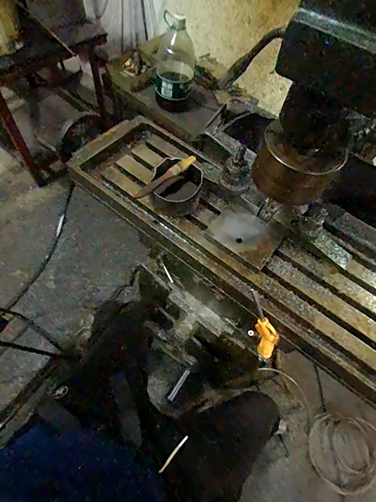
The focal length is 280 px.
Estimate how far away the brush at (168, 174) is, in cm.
54.5
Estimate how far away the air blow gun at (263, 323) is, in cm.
52.5
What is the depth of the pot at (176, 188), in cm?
57.4
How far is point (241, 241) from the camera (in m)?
0.542
